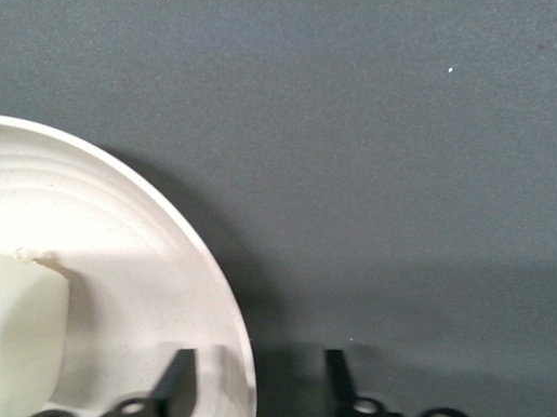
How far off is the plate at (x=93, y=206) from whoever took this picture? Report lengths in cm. Roughly 16.2 cm
